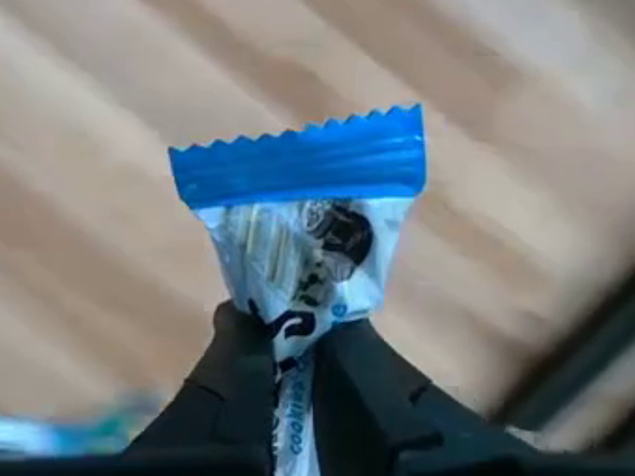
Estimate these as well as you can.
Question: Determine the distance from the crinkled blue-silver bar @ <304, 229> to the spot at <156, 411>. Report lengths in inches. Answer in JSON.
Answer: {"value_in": 10.0}

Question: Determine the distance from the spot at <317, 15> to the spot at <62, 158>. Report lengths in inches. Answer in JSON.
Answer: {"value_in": 5.3}

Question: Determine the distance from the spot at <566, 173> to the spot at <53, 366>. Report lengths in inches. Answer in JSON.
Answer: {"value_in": 10.7}

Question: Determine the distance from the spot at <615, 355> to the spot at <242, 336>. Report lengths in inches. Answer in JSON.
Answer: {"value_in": 10.4}

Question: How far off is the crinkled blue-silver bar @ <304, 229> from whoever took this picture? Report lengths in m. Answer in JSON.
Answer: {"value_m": 0.097}

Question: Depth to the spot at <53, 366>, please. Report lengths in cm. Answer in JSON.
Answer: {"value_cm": 30.8}

